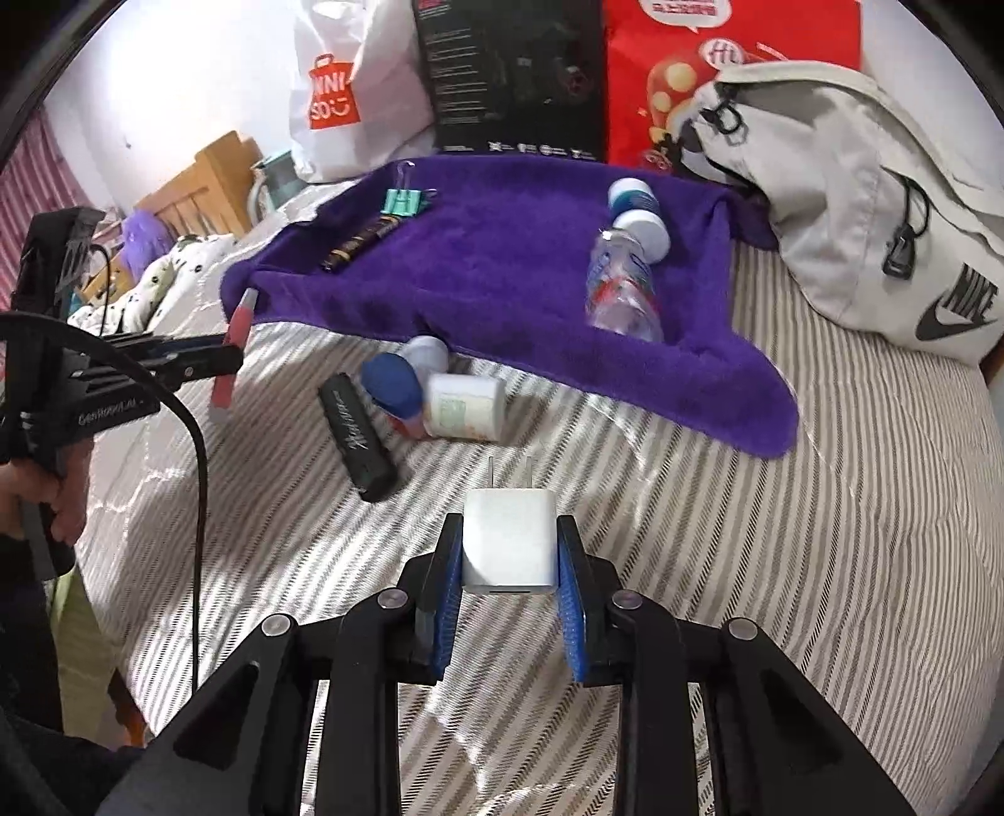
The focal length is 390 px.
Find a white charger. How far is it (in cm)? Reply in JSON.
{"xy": [510, 525], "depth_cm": 10.3}
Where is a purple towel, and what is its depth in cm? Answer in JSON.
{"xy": [486, 273], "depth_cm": 23.9}
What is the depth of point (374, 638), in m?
0.061
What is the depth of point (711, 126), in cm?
18.9
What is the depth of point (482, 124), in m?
0.338
